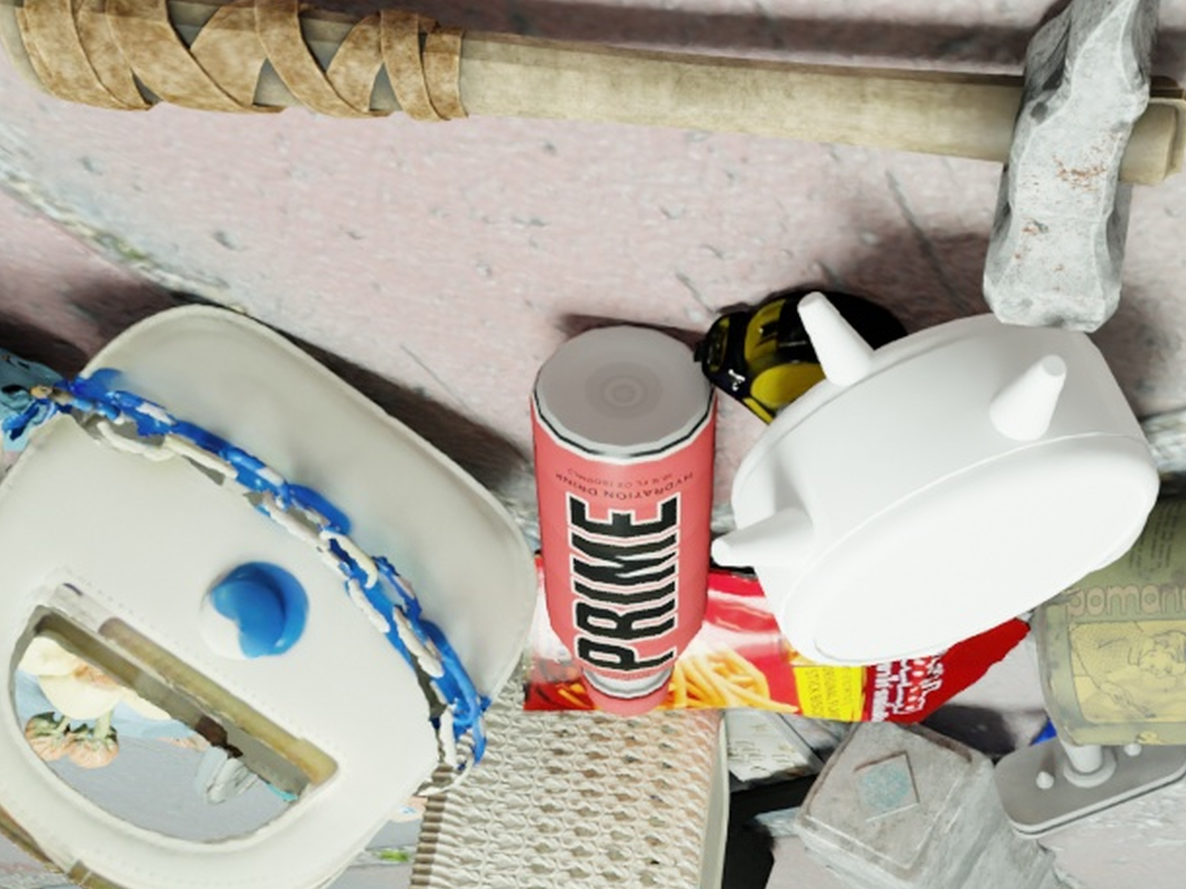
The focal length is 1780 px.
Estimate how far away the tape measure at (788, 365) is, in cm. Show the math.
Endpoints: (716, 387), (863, 295)
Real size ≈ 5.7 cm
Size in pixels = √((863 - 716)² + (387 - 295)²) = 173 px
Distance from the camera = focal length × real size / size in pixels = 1780 × 5.7 / 173 = 58.6 cm
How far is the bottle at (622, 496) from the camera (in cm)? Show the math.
Endpoints: (622, 326), (622, 715)
Real size ≈ 14.3 cm
Size in pixels = 715 - 326 = 389 px
Distance from the camera = focal length × real size / size in pixels = 1780 × 14.3 / 389 = 65.4 cm
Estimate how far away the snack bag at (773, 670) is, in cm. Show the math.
Endpoints: (533, 625), (1017, 645)
Real size ≈ 21.2 cm
Size in pixels = √((1017 - 533)² + (645 - 625)²) = 484 px
Distance from the camera = focal length × real size / size in pixels = 1780 × 21.2 / 484 = 78.0 cm
